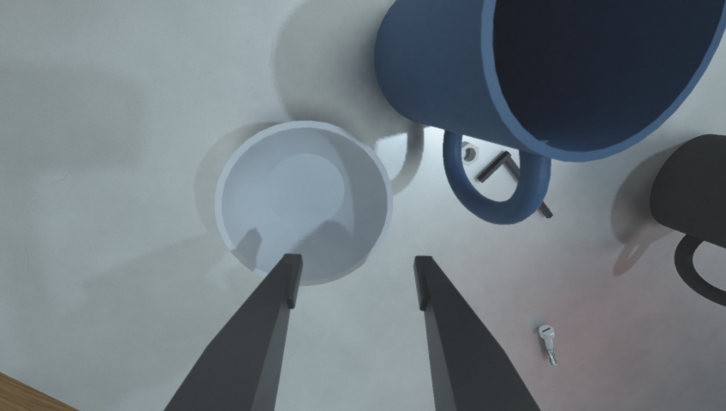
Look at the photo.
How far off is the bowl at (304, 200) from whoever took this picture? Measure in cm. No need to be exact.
About 19 centimeters.
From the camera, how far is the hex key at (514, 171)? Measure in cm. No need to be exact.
About 21 centimeters from the camera.
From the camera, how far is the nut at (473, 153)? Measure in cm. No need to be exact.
Somewhere near 20 centimeters.
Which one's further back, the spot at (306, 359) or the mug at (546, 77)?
The spot at (306, 359) is further.
